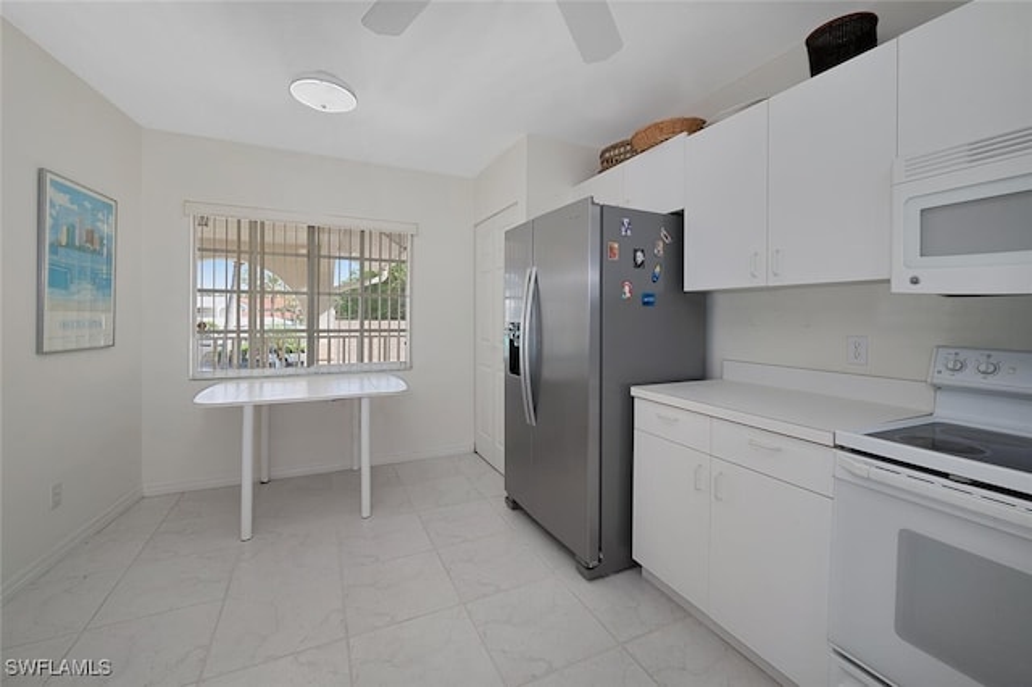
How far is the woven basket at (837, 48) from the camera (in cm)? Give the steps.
Edge pixels: (807, 55), (878, 21)
Physical size ≈ 29.7 cm
Size in the image = √((878 - 807)² + (55 - 21)²) = 79 px
Focal length ≈ 430 px
Distance = focal length × physical size / size in the image = 430 × 29.7 / 79 = 161.7 cm
